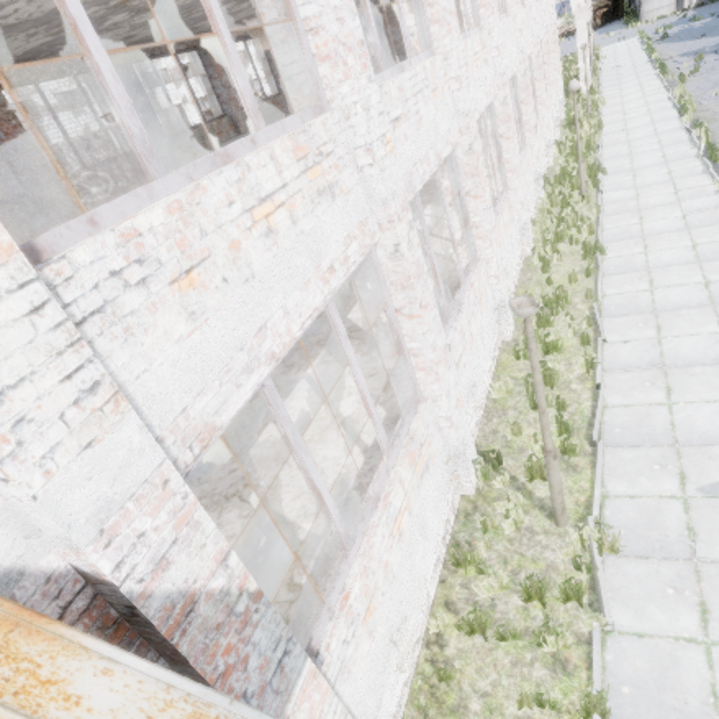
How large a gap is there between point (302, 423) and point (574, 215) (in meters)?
10.9

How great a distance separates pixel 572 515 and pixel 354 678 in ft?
12.4

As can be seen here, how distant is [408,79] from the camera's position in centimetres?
723

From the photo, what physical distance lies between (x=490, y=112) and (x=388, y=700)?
1275 centimetres

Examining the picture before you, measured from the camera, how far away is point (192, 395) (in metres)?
3.22

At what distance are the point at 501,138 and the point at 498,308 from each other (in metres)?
5.08

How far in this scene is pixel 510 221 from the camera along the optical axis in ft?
43.0

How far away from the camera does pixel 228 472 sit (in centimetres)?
821

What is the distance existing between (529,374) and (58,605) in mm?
8185

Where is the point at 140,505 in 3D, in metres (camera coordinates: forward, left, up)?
(2.56, 1.06, -0.72)

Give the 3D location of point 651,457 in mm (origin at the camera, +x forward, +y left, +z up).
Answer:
(7161, -4190, -1419)

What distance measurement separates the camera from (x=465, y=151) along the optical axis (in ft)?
31.1

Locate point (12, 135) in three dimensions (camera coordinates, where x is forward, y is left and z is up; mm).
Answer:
(13068, 7883, 5043)

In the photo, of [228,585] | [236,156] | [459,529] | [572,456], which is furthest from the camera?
[572,456]

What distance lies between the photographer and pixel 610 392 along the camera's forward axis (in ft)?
28.4

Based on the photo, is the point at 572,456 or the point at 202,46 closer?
the point at 572,456

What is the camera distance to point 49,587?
7.66ft

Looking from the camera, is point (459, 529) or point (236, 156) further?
point (459, 529)

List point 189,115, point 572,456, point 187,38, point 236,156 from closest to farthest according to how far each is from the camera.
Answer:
1. point 236,156
2. point 572,456
3. point 187,38
4. point 189,115

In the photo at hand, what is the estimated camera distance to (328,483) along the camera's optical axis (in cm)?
716

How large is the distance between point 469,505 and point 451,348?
238cm

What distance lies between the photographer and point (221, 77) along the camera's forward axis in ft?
65.6

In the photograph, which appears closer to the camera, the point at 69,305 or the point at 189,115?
the point at 69,305
